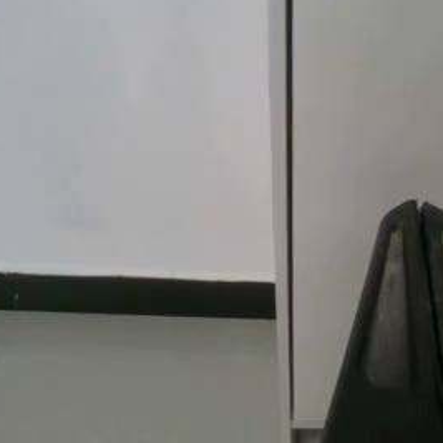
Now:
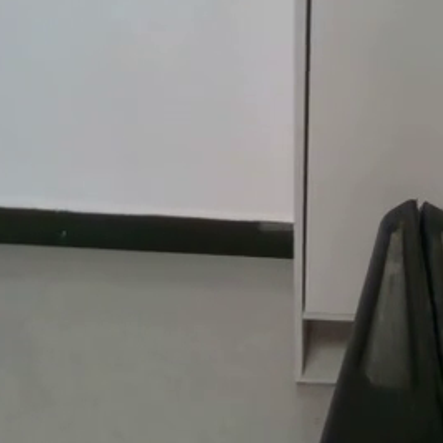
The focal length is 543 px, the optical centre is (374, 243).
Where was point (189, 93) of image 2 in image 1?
[154, 142]
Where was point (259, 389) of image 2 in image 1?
out of view
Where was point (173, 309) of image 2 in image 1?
[139, 391]
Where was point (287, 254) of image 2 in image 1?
[271, 318]
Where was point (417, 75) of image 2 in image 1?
[433, 163]
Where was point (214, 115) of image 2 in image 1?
[184, 166]
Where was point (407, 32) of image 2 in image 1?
[421, 110]
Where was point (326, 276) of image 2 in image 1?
[314, 390]
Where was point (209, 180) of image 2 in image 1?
[182, 237]
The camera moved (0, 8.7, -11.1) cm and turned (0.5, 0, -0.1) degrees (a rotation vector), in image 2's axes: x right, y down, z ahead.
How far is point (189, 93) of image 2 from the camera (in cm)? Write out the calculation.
Match in image 1: (154, 142)
Lens distortion: small
Without the rotation = (154, 142) rotated by (-0.5, 0, 0.1) degrees = (155, 147)
Parallax in y = 147 - 93 = 54 px
Pixels from centre = 147 - 243 = -96 px
Depth = (focal length · move down - pixels from centre · move ahead) / parallax = (543 · 8.7 - (-96) · (-11.1)) / 54 = (4724.1 - 1065.6) / 54 = 3658.5 / 54 = 67.8 cm
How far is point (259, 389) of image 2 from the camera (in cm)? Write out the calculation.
Match in image 1: out of view, so can't triangulate
Depth ≈ 66.0 cm
